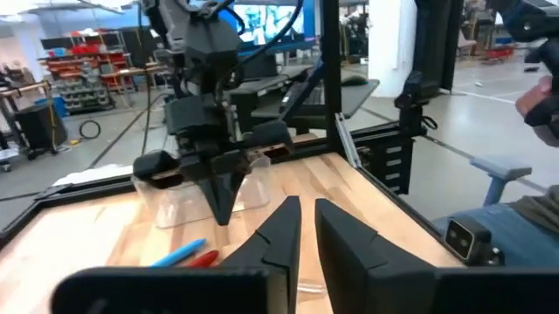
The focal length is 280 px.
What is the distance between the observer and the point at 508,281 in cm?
3.5

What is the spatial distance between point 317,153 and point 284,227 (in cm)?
68.4

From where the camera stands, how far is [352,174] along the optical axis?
2.124ft

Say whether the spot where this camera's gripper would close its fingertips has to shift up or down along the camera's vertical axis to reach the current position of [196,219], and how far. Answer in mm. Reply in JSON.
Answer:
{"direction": "down", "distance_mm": 101}

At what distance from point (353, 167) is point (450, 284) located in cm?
65.9

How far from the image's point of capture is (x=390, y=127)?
82.3 centimetres

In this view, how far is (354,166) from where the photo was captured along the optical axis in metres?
0.68

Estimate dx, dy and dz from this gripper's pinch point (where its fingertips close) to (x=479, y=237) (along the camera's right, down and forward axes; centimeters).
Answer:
(24.3, 8.2, 24.8)

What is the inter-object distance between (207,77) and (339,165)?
44.9cm

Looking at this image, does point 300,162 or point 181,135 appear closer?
point 181,135

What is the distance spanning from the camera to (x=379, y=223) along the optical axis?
0.49 meters

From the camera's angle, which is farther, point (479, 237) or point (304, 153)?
point (304, 153)

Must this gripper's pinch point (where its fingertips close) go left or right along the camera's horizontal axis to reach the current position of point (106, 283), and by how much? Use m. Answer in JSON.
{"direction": "left", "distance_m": 0.032}

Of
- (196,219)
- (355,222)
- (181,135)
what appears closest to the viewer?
(355,222)

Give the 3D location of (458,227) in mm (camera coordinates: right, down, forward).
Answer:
(241, 93, 381)

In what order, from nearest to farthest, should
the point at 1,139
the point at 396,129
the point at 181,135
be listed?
the point at 181,135 < the point at 396,129 < the point at 1,139

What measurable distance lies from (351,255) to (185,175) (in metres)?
0.29

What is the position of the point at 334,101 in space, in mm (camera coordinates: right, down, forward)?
(131, -142, 699)

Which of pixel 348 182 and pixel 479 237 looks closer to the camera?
pixel 479 237

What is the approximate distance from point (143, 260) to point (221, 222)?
0.776 feet

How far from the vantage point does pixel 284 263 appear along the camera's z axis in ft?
0.20

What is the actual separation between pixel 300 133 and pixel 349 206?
358 millimetres

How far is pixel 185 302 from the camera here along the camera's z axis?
1.42 inches

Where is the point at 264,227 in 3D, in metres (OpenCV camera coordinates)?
(-0.005, 0.019, 0.077)

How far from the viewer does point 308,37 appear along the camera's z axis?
3.685 ft

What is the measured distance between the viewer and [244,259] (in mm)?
62

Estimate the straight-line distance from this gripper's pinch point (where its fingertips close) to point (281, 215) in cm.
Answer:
2.3
